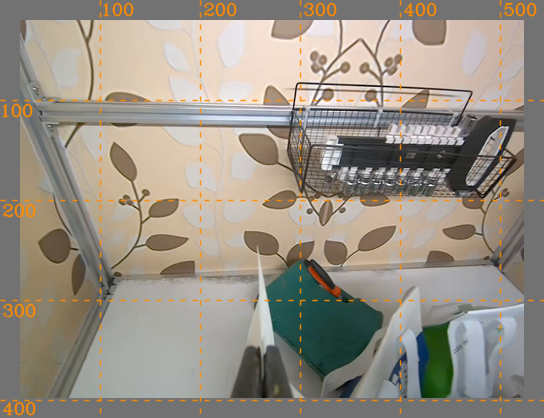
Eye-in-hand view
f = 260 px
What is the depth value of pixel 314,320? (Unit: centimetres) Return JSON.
{"value_cm": 57.0}
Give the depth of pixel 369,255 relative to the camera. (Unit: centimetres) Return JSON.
{"value_cm": 79.5}
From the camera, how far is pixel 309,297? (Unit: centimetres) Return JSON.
{"value_cm": 61.8}
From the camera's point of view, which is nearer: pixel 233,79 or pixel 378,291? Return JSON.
{"value": "pixel 233,79"}
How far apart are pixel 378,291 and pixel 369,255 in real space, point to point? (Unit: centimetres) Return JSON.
{"value_cm": 11.1}
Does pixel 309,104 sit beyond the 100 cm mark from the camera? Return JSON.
{"value": false}
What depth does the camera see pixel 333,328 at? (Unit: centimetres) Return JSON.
{"value_cm": 55.8}
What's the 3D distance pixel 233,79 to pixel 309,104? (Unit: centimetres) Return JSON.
{"value_cm": 16.0}
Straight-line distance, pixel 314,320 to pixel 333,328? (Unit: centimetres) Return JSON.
{"value_cm": 4.2}
